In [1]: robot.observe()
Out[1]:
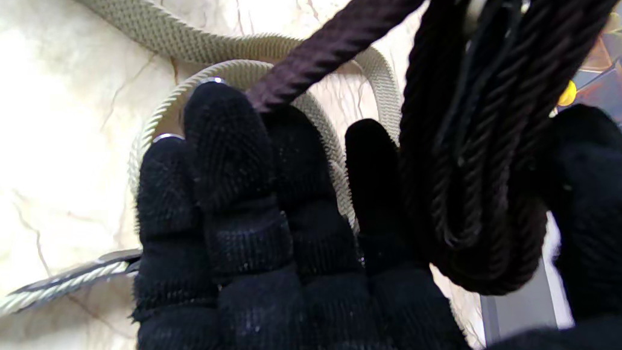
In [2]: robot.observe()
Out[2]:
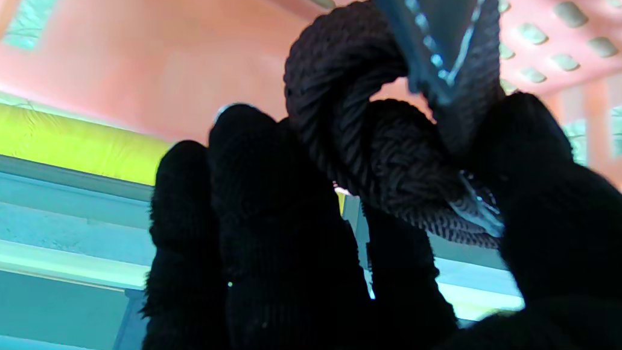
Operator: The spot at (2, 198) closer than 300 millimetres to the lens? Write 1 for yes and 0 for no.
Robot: 0
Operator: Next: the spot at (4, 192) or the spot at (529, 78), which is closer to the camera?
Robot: the spot at (529, 78)
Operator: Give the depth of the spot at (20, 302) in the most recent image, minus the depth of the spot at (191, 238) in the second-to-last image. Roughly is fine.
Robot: 268 millimetres
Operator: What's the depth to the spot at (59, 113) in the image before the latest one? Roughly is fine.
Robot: 177 millimetres
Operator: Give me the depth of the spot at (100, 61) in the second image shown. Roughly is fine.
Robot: 124 millimetres
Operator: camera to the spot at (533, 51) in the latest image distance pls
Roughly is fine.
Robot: 154 millimetres
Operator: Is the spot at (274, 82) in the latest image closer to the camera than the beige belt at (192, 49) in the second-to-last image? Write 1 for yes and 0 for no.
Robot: 1
